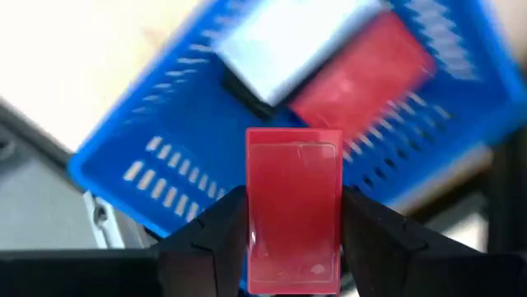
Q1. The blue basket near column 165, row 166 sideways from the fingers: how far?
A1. Approximately 6.6 centimetres left.

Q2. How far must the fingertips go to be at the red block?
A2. Around 1.1 centimetres, I'd say.

